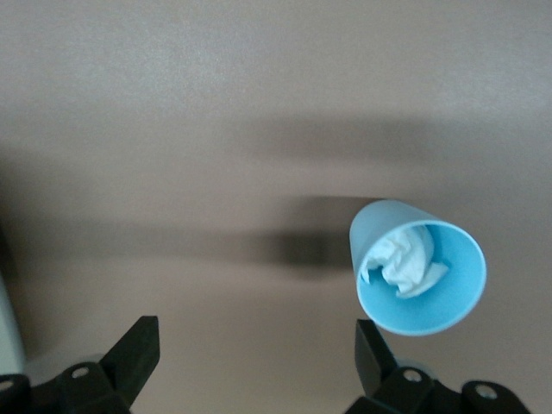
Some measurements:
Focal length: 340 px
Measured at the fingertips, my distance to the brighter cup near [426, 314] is 13 centimetres.
